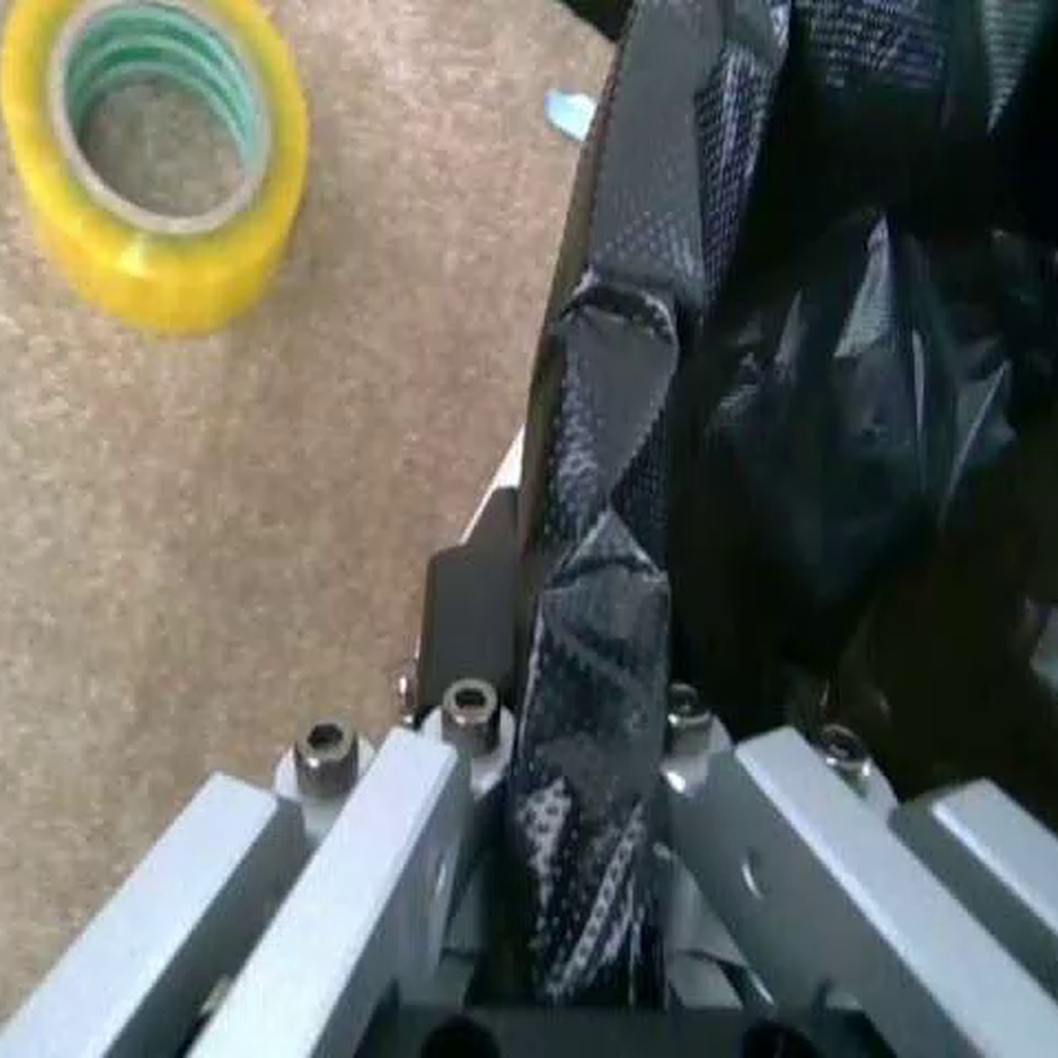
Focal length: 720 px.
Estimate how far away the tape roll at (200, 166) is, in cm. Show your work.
Real span ≈ 11.3 cm
Endpoints: (16, 166), (305, 166)
Span in pixels = 305 - 16 = 289 px
Depth = focal length · real span / span in pixels = 720 · 11.3 / 289 = 28.2 cm
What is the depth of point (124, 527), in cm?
30.6
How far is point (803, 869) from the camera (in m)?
0.07
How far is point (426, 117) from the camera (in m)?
0.40
